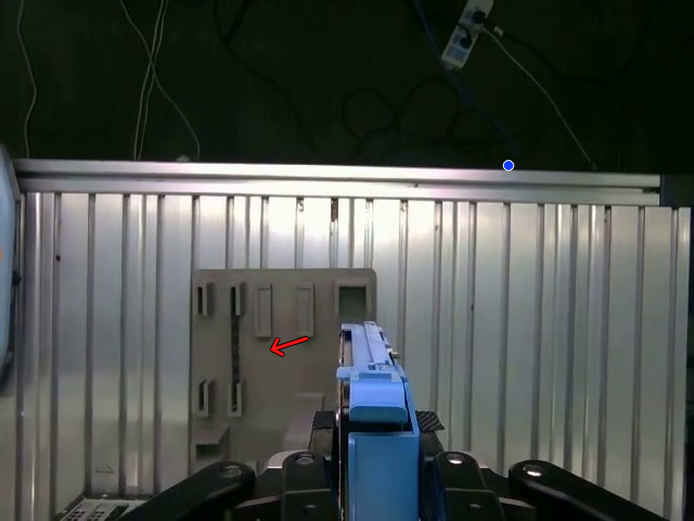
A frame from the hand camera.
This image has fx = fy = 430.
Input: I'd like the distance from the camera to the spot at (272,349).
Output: Around 487mm
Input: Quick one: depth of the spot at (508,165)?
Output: Around 1345mm
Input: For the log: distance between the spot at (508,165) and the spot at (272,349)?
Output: Around 1123mm
